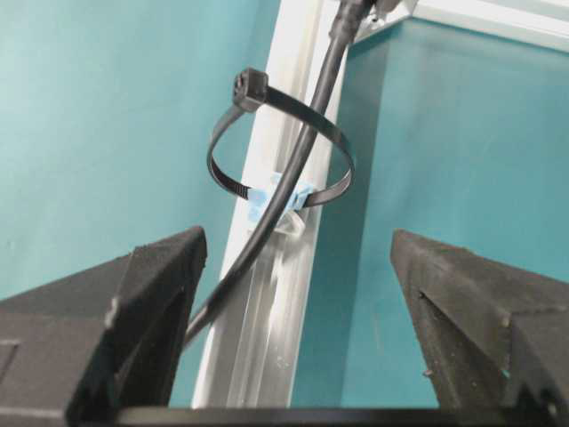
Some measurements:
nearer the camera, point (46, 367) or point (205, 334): point (46, 367)
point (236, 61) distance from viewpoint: 25.3 cm
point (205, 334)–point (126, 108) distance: 10.1 cm
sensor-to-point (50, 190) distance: 22.2 cm
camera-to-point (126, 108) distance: 23.9 cm
